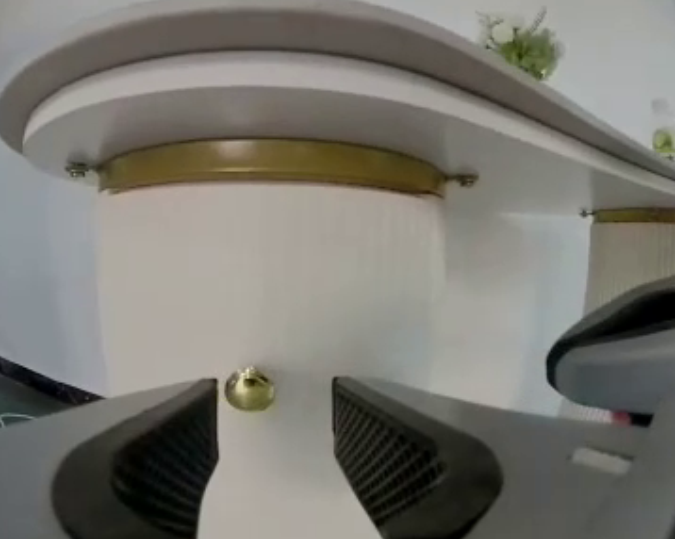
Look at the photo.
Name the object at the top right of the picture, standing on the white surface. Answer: A small green and white plant.
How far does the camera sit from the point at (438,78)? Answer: Approx. 0.115 m
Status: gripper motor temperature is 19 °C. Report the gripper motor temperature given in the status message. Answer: 19 °C
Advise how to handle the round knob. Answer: Close the fingers evenly around its sides and pull gently straight outward.
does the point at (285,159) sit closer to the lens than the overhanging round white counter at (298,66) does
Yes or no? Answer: No
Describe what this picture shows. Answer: A gripper with dark ridged fingertips is reaching toward a round gold knob on a white cabinet beneath a curved counter with gold trim.
